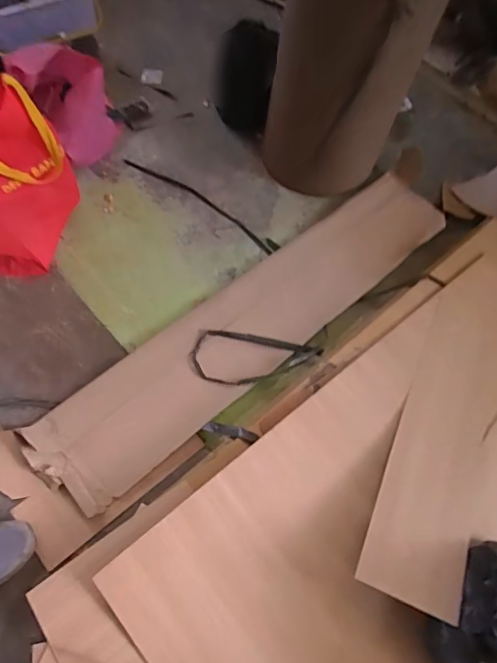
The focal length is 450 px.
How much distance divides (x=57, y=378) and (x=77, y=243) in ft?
1.327

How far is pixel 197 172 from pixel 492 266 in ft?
2.905

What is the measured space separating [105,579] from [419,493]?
23.73 inches

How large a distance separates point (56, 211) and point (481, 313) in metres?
1.119

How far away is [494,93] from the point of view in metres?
1.670

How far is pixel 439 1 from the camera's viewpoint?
3.486ft

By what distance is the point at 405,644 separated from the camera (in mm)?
758

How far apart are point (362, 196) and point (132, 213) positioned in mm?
705

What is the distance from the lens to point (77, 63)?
3.789 feet

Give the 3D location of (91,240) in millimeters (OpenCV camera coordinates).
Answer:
(-429, -248, 1217)

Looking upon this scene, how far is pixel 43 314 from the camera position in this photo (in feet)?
3.515

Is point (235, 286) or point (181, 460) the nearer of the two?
point (181, 460)

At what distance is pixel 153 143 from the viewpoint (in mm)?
1427

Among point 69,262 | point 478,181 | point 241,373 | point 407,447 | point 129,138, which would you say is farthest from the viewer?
point 478,181

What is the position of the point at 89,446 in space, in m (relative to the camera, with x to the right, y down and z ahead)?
(-0.343, 0.248, 0.949)

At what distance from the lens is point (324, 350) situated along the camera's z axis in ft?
3.636

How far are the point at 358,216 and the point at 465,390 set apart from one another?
588mm

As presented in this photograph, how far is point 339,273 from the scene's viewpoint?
1242 mm

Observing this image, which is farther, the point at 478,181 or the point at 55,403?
the point at 478,181

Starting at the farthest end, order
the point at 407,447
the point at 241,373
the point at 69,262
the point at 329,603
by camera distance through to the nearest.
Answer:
1. the point at 69,262
2. the point at 241,373
3. the point at 407,447
4. the point at 329,603

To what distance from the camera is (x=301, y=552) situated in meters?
0.813

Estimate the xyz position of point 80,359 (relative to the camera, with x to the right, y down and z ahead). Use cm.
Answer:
(-39.4, 6.5, 104.1)

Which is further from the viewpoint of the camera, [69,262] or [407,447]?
[69,262]
